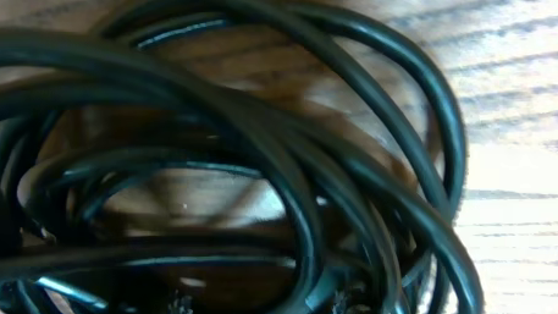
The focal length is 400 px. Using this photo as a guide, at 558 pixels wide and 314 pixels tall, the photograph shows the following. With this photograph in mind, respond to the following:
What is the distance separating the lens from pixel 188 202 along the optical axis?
4.07 inches

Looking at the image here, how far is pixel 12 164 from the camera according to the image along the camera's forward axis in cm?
8.1

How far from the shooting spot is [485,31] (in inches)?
3.17

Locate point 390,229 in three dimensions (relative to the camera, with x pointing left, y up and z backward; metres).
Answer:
(-0.026, -0.017, -0.094)

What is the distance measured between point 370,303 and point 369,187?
0.029 metres

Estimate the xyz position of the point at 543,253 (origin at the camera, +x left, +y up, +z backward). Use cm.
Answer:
(-7.3, -2.7, -10.9)

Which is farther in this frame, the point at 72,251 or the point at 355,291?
the point at 355,291

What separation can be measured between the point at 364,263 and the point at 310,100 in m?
0.040

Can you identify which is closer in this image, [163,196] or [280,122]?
[280,122]

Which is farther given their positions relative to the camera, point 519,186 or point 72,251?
point 519,186

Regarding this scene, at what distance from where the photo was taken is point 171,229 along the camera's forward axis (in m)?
0.108

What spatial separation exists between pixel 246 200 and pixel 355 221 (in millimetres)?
31

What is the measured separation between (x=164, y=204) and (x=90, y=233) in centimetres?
1.9

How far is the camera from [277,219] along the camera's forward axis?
0.105 metres

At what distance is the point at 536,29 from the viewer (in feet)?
0.263

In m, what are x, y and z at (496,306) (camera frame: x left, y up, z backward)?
(-0.066, -0.045, -0.120)

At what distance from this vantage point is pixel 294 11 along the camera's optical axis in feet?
0.253

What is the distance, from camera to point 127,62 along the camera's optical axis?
0.207 feet

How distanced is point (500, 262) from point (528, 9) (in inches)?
2.67

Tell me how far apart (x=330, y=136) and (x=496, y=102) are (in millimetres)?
38

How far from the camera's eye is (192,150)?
83mm
